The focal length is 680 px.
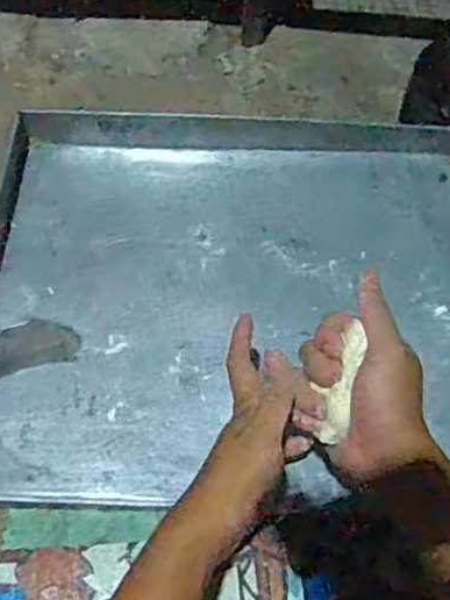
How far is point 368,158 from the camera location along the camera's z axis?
785 mm

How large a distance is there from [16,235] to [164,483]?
301mm

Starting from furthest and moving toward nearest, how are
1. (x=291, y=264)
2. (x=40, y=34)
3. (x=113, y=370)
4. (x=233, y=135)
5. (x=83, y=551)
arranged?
(x=40, y=34) → (x=233, y=135) → (x=291, y=264) → (x=113, y=370) → (x=83, y=551)

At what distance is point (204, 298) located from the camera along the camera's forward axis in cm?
70.6

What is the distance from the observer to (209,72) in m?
0.88

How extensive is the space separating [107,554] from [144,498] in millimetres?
53

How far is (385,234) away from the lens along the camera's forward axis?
2.435 feet

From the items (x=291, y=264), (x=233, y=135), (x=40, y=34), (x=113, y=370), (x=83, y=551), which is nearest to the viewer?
(x=83, y=551)

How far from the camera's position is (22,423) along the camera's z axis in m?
0.63

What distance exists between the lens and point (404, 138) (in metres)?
0.80

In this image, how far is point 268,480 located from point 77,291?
34.2 centimetres

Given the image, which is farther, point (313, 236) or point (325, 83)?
point (325, 83)

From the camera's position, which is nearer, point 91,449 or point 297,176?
point 91,449

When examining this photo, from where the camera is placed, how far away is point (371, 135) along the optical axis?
2.655 feet

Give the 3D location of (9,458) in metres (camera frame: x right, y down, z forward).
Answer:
(-0.190, 0.138, 0.616)

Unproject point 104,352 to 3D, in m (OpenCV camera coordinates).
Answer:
(-0.118, 0.050, 0.672)

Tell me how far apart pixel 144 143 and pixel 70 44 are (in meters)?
0.22

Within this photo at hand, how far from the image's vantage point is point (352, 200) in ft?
2.50

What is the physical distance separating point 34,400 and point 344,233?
14.36 inches

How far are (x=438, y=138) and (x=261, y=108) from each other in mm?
220

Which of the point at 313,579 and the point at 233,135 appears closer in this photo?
the point at 313,579

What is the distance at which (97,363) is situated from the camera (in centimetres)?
66.8

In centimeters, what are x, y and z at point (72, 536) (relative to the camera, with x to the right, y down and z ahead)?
(-12.6, 19.5, 58.3)
